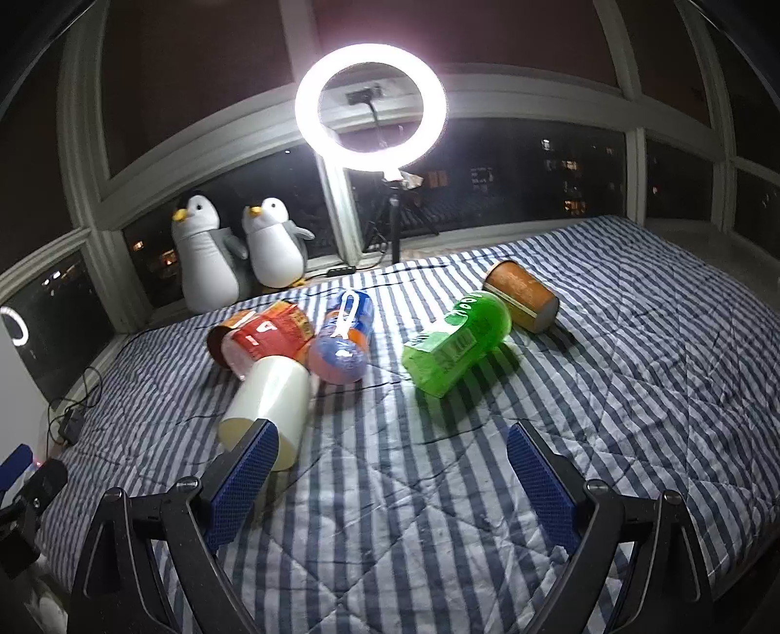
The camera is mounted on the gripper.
Nudge the green bottle at (x=456, y=344) a little leftward in the picture: are the red cup at (x=265, y=337) and the green bottle at (x=456, y=344) then closer together or further apart?
Answer: closer together
Seen through the back of a slide of this image, which side holds the red cup at (x=265, y=337), right or left?
Answer: right
Viewed in portrait after an anticlockwise quarter-turn, does the orange cup at (x=524, y=295) lie toward the bottom or top?
Answer: top
